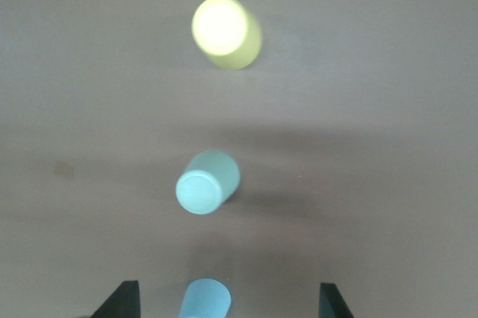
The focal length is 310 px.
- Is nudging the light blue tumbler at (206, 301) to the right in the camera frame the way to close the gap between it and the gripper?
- Yes
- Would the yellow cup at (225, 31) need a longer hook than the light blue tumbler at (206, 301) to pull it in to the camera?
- No
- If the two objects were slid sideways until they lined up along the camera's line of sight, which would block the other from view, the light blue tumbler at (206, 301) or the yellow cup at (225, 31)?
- The yellow cup
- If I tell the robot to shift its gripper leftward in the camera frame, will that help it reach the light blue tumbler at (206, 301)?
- Yes
